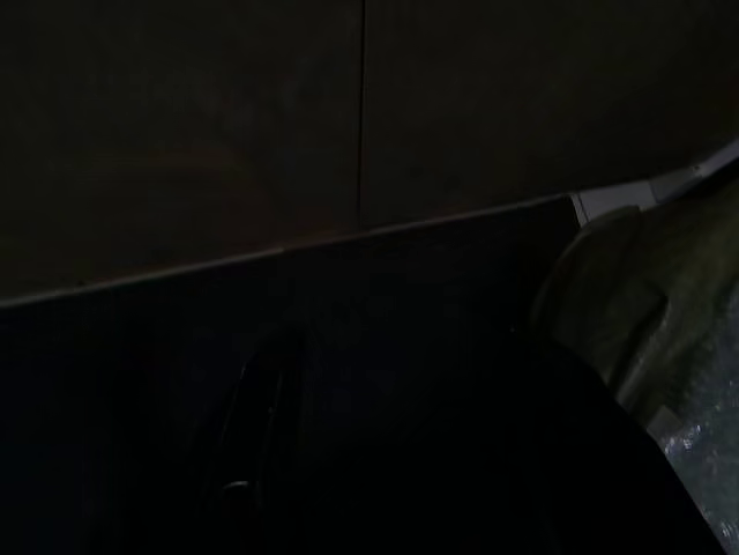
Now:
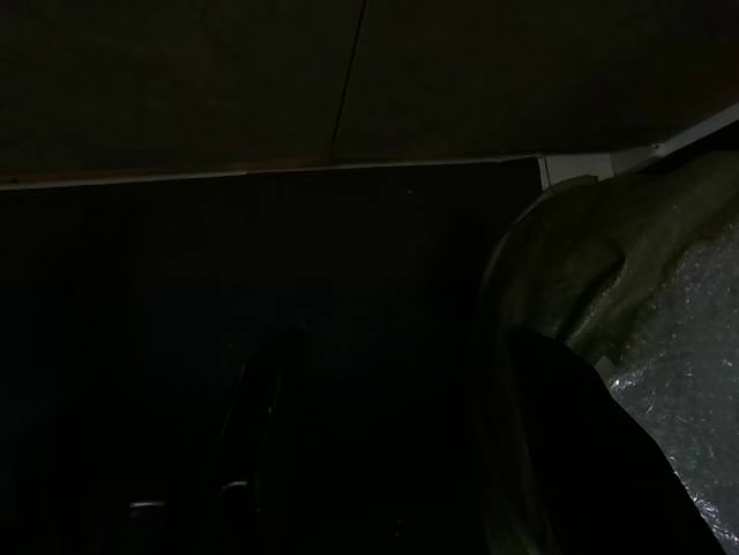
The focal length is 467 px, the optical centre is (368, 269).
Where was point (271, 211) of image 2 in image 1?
[310, 282]
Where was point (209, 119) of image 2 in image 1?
[239, 210]
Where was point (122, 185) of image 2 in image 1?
[173, 275]
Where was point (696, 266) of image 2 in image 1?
out of view
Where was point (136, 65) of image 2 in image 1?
[167, 177]
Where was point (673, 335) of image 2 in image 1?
[731, 382]
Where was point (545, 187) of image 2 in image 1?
[583, 224]
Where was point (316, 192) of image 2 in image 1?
[351, 259]
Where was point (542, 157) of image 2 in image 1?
[575, 195]
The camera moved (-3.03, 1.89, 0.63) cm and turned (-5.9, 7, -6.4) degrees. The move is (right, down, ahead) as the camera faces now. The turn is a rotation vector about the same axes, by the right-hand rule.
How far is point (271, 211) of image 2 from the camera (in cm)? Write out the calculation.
Match in image 1: (310, 282)
Lens distortion: small
Without the rotation = (310, 282) rotated by (5.9, -7, 6.4) degrees = (252, 224)
Shift in x = 252 - 271 = -19 px
Pixels from centre = 252 - 368 = -116 px
Depth = (focal length * move right - pixels from centre * move ahead) / shift = (467 * (-3.03) - (-116) * 0.63) / (-19) = (-1415.01 - (-73.08)) / (-19) = -1341.93 / (-19) = 70.6 cm
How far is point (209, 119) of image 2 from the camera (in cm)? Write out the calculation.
Match in image 1: (239, 210)
Lens distortion: small
Without the rotation = (239, 210) rotated by (5.9, -7, 6.4) degrees = (183, 138)
Shift in x = 183 - 209 = -26 px
Pixels from centre = 183 - 368 = -185 px
Depth = (focal length * move right - pixels from centre * move ahead) / shift = (467 * (-3.03) - (-185) * 0.63) / (-26) = (-1415.01 - (-116.55)) / (-26) = -1298.46 / (-26) = 49.9 cm
